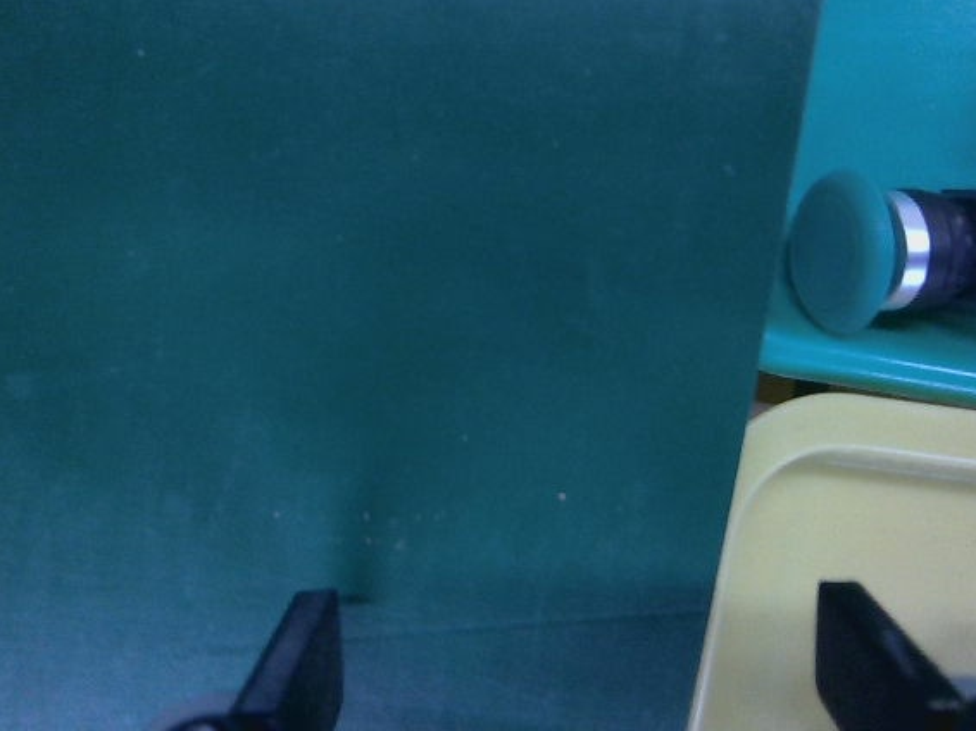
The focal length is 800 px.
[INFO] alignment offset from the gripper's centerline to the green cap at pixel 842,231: right 64 millimetres, up 74 millimetres
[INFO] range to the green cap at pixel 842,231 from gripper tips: 104 millimetres
